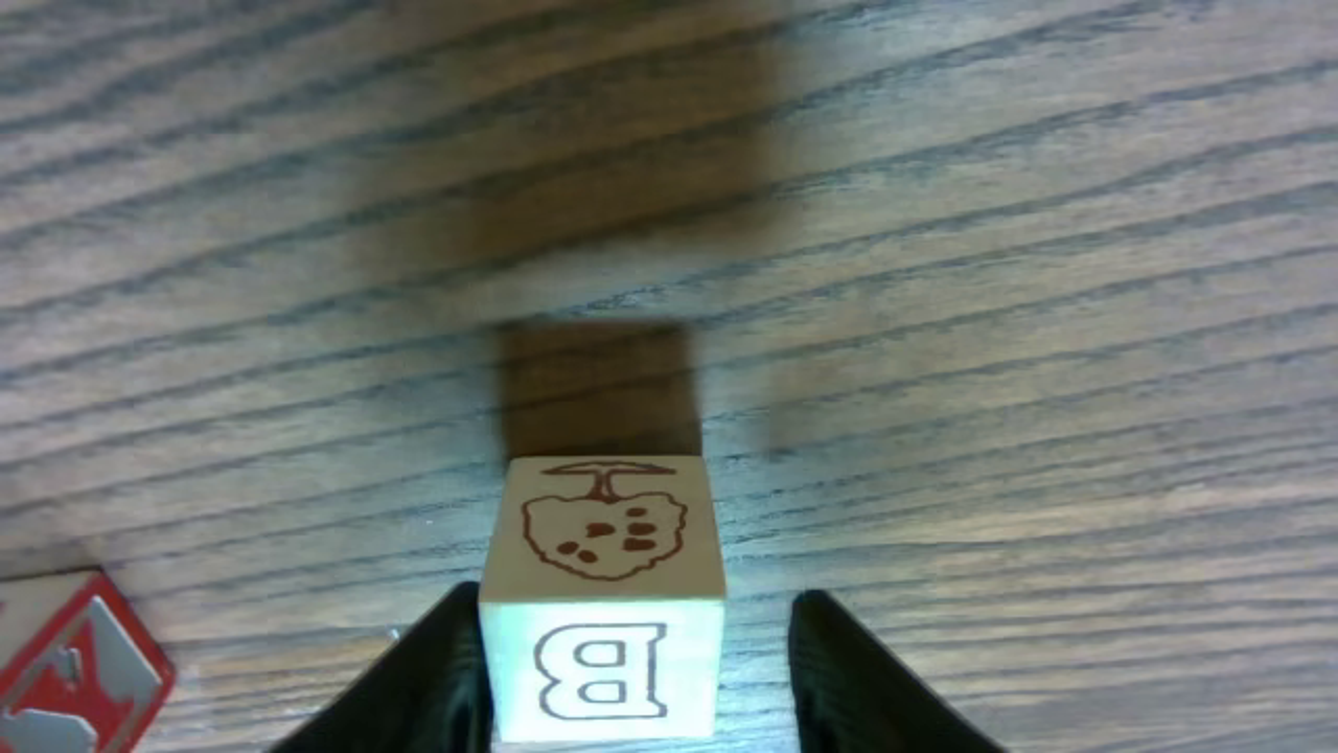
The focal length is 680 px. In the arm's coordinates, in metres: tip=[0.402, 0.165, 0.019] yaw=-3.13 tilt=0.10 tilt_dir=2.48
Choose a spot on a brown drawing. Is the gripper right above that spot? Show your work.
Brown drawing: at (601, 534)
Spot straight below the gripper: (661, 623)
Error right in the picture ≈ -0.008 m
Error up in the picture ≈ 0.015 m
Picture right, in the arm's axes = (cos(yaw), sin(yaw)) = (cos(-3.13), sin(-3.13)) = (-1.000, -0.012)
Picture up, in the arm's axes = (-sin(yaw), cos(yaw)) = (0.012, -1.000)
Move = error right * picture right + error up * picture up = -0.008 * (-1.000, -0.012) + 0.015 * (0.012, -1.000) = (0.008, -0.015) m
New position = tip + move = (0.402, 0.165) + (0.008, -0.015) = (0.410, 0.150) m
Length of the move = sqrt(0.008^2 + (-0.015)^2) = 0.017 m
Lined up (within 0.02 m)? 0.017 < 0.02, so yes
